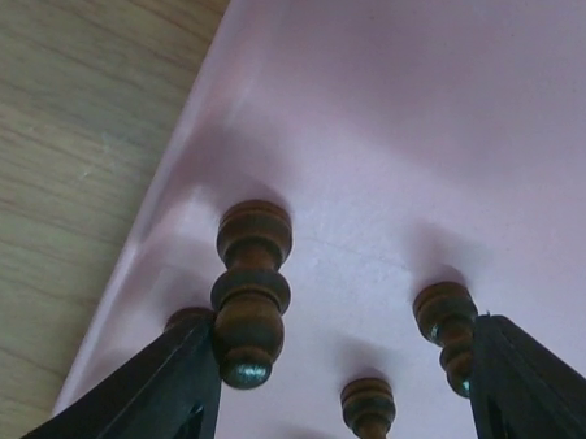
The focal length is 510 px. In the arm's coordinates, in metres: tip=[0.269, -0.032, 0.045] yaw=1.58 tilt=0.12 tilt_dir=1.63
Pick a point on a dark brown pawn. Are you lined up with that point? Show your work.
Dark brown pawn: at (251, 294)
Spot straight below the gripper: (332, 251)
Gap right in the picture: about -0.017 m
Gap up in the picture: about 0.011 m, ignoring height (the point only appears below the landing spot because of the viewpoint)
Picture right, in the arm's axes = (cos(yaw), sin(yaw)) = (cos(1.58), sin(1.58)) = (-0.009, 1.000)
Picture up, in the arm's axes = (-sin(yaw), cos(yaw)) = (-1.000, -0.009)
Move = gap right * picture right + gap up * picture up = -0.017 * (-0.009, 1.000) + 0.011 * (-1.000, -0.009) = (-0.011, -0.017) m
Target = tip + move = (0.269, -0.032) + (-0.011, -0.017) = (0.258, -0.049) m
Distance to move = sqrt((-0.011)^2 + (-0.017)^2) = 0.02025 m
Lined up (within 0.02 m)? 0.02025 >= 0.02, so no
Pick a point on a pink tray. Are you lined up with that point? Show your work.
Pink tray: at (485, 62)
Spot straight below the gripper: (332, 251)
Gap right in the picture: about 0.032 m
Gap up in the picture: about 0.046 m
Picture right, in the arm's axes = (cos(yaw), sin(yaw)) = (cos(1.58), sin(1.58)) = (-0.009, 1.000)
Picture up, in the arm's axes = (-sin(yaw), cos(yaw)) = (-1.000, -0.009)
Move = gap right * picture right + gap up * picture up = 0.032 * (-0.009, 1.000) + 0.046 * (-1.000, -0.009) = (-0.046, 0.032) m
Target = tip + move = (0.269, -0.032) + (-0.046, 0.032) = (0.223, 0.000) m
Distance to move = sqrt((-0.046)^2 + 0.032^2) = 0.056 m
Lined up (within 0.02 m)? 0.056 >= 0.02, so no
